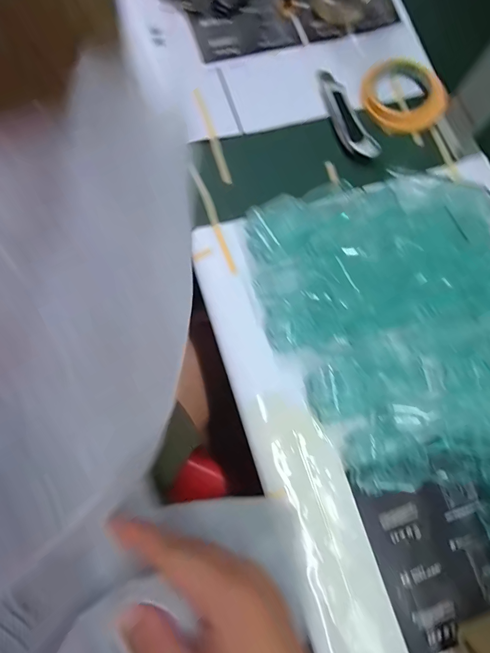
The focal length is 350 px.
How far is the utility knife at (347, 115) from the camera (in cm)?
45.3
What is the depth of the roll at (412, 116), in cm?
46.2
